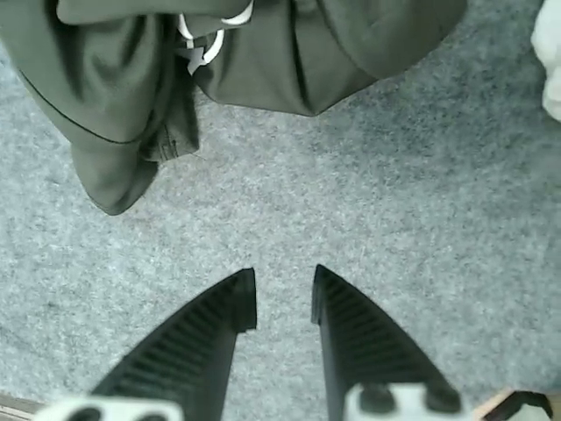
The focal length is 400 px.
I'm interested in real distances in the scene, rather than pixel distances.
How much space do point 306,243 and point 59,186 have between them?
11.4 centimetres

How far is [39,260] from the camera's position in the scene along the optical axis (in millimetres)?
191

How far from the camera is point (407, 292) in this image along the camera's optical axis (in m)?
0.194

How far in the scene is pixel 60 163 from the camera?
17.5cm

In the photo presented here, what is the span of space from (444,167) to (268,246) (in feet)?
0.277

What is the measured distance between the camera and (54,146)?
173mm

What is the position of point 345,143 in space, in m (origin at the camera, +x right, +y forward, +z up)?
(0.031, 0.167, 0.027)

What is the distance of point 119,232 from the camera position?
0.608ft

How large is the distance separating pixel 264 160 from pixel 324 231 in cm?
4.3

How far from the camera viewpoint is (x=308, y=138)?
16.7cm

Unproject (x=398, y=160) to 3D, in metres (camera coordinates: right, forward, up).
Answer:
(0.053, 0.169, 0.020)

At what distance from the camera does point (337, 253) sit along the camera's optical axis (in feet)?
0.612

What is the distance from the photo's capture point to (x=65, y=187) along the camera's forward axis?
0.585 feet

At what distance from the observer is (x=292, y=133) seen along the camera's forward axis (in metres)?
0.167

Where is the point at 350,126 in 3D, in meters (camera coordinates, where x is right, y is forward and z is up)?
(0.032, 0.166, 0.033)
